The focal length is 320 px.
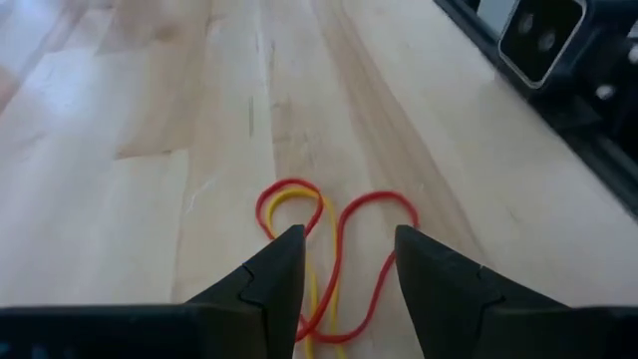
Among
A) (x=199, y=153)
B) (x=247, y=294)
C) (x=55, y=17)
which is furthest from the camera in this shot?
(x=55, y=17)

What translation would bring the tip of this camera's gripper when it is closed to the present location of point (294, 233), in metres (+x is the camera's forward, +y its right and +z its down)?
(-0.012, -0.018, -0.004)

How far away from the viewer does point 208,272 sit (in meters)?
0.129

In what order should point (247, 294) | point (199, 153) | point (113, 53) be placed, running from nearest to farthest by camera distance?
point (247, 294) < point (199, 153) < point (113, 53)

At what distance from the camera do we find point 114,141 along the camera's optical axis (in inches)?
7.25

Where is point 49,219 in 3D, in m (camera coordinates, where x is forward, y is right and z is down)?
(0.153, -0.130, 0.018)

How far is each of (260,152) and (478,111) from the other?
0.390 feet

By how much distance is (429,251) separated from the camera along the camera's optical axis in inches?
3.29

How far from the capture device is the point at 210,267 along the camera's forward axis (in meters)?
0.130

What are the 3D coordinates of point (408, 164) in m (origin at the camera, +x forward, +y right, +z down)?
(0.155, 0.041, -0.009)

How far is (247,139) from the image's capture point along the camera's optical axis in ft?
0.575

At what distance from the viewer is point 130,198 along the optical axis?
156 millimetres

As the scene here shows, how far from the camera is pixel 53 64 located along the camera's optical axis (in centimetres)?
24.6

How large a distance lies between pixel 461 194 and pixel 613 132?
0.083 m

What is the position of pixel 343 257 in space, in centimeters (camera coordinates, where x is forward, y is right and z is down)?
(12.8, 0.9, 3.0)

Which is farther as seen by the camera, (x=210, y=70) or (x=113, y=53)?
(x=113, y=53)

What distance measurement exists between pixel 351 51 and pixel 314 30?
0.042 m

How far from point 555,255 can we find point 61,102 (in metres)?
0.290

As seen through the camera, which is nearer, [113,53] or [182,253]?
[182,253]

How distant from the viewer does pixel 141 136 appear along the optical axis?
0.185m

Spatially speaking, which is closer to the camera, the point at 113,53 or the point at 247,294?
the point at 247,294

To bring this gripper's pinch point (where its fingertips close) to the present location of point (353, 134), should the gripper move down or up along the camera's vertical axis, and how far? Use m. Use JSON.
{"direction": "up", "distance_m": 0.045}

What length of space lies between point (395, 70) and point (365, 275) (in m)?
0.136

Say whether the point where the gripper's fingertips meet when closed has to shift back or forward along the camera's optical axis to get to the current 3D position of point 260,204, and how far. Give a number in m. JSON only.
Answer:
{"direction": "forward", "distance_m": 0.037}

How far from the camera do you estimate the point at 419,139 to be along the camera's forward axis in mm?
164

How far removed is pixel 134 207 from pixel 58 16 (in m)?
0.274

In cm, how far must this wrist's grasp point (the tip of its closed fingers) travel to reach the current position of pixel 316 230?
3.0
